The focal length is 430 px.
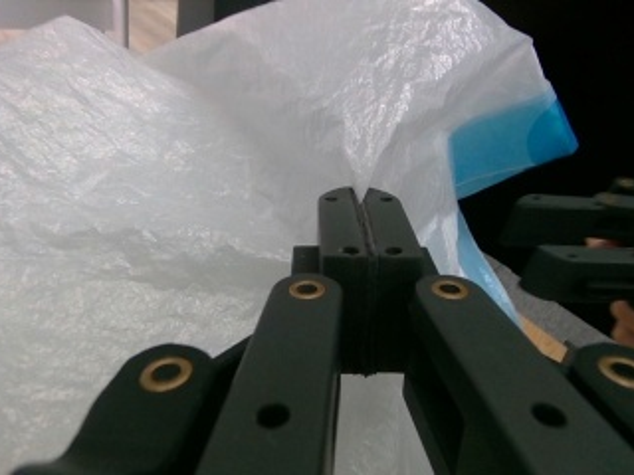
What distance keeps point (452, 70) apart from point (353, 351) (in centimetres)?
10.6

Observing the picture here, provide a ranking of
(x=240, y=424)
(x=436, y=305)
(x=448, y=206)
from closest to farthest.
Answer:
(x=240, y=424), (x=436, y=305), (x=448, y=206)

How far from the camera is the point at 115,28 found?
69.00 inches

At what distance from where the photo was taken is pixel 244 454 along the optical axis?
0.04 meters

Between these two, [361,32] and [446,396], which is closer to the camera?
[446,396]

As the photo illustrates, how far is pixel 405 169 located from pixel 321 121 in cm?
3.3

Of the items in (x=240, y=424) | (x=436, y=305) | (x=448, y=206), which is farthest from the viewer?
(x=448, y=206)

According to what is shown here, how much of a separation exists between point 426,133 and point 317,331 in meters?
0.09

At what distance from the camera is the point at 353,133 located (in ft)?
0.45

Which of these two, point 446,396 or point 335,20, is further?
point 335,20

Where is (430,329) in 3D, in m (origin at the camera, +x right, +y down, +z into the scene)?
(0.018, 0.015, 0.068)

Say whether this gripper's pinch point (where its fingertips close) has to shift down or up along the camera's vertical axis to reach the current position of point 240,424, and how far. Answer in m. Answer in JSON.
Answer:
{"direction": "down", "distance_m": 0.026}

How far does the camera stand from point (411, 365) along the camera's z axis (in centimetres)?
8.1

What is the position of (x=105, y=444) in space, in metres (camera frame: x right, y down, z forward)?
(-0.023, 0.023, 0.048)

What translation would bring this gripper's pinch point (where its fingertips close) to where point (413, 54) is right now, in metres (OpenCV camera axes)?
(0.026, -0.059, 0.040)

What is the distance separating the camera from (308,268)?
9.7 centimetres

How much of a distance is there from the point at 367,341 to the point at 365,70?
3.92 inches

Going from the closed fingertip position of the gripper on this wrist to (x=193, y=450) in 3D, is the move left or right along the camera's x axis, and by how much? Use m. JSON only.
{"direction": "left", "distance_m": 0.023}

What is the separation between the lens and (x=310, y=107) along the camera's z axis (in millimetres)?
148

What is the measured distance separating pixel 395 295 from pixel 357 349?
0.047 ft

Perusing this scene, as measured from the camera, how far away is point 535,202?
20.3cm

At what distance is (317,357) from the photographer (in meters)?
0.06

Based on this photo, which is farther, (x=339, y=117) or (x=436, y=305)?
(x=339, y=117)

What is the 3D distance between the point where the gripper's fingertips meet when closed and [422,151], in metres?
0.04

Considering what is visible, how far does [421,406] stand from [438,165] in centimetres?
8.0

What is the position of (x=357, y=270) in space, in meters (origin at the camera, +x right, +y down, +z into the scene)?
(0.008, 0.006, 0.084)

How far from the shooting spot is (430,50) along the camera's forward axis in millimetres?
148
